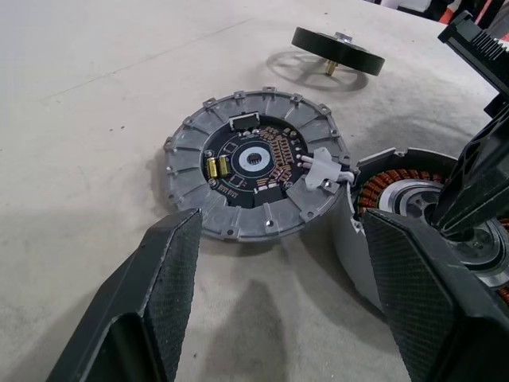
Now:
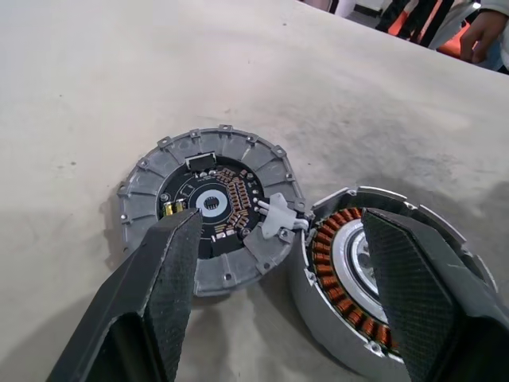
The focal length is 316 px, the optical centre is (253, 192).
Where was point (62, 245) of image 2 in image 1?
[111, 194]
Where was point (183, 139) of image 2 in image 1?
[227, 101]
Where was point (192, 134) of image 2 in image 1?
[236, 95]
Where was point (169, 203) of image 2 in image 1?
[213, 158]
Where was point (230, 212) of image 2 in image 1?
[272, 167]
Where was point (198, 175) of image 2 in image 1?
[241, 134]
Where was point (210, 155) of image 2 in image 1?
[253, 115]
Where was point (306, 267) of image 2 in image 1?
[352, 215]
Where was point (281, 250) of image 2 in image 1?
[326, 200]
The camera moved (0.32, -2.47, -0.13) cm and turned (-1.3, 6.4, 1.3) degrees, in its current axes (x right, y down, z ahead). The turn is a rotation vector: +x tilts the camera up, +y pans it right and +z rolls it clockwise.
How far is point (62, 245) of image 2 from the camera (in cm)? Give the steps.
In image 1: (111, 194)
Lens distortion: small
Corrected for the turn = (111, 194) rotated by (1.3, -6.4, -1.3) degrees = (66, 191)
Shift in y = 191 - 245 = -54 px
Pixels from centre = 191 - 192 = -1 px
Depth = (focal length * move down - pixels from centre * move ahead) / shift = (316 * (-2.47) - (-1) * (-0.13)) / (-54) = (-780.52 - 0.13) / (-54) = -780.65 / (-54) = 14.5 cm
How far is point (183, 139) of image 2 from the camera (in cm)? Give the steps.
In image 1: (227, 101)
Lens distortion: small
Corrected for the turn = (227, 101) rotated by (1.3, -6.4, -1.3) degrees = (188, 93)
Shift in y = 93 - 139 = -46 px
Pixels from centre = 93 - 192 = -99 px
Depth = (focal length * move down - pixels from centre * move ahead) / shift = (316 * (-2.47) - (-99) * (-0.13)) / (-46) = (-780.52 - 12.87) / (-46) = -793.39 / (-46) = 17.2 cm
